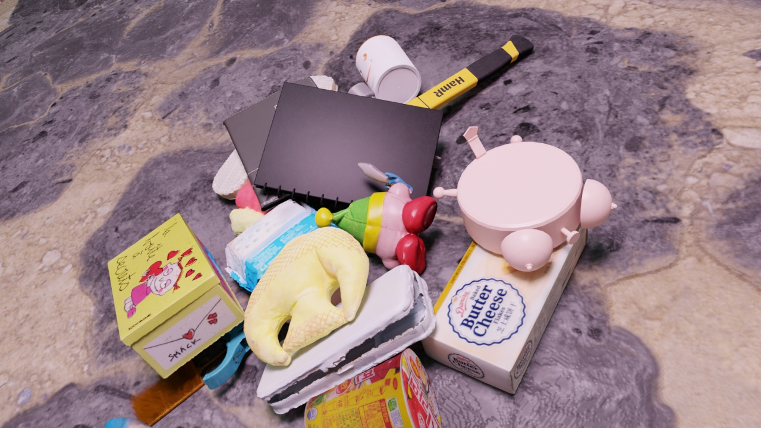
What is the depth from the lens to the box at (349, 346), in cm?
58.4
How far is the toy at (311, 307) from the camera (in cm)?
60.6
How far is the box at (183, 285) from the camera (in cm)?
69.0
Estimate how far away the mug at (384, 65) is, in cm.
90.7
